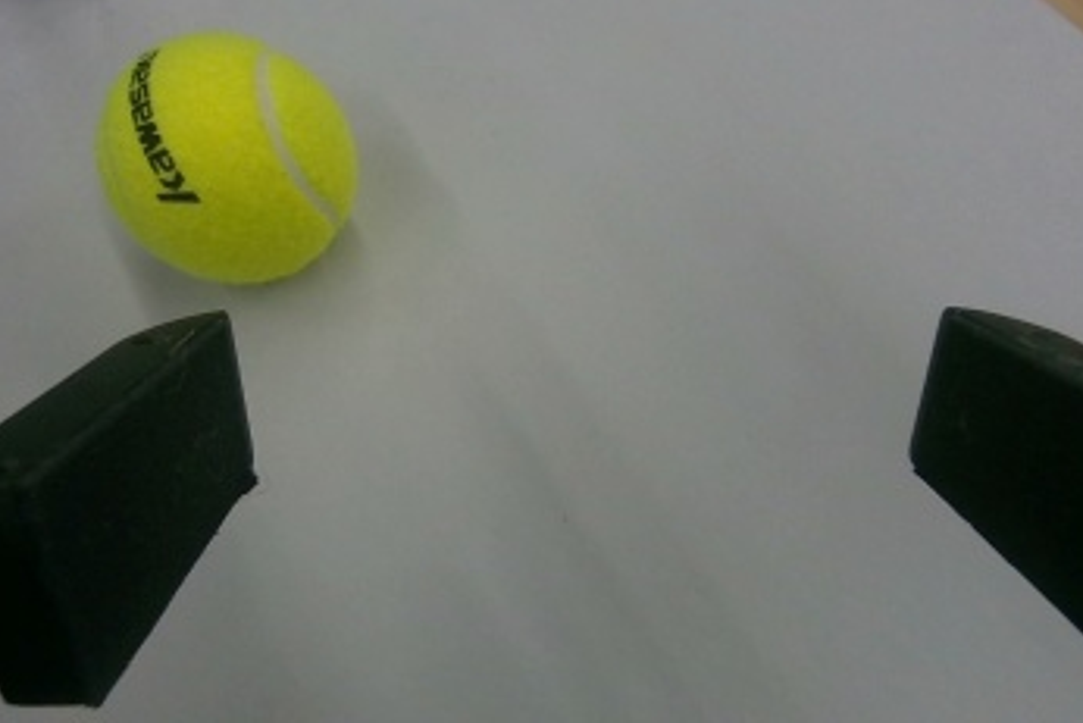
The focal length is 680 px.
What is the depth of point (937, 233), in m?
0.240
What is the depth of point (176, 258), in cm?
17.8
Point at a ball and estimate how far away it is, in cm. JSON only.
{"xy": [226, 154], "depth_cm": 16.5}
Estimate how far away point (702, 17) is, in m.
0.279
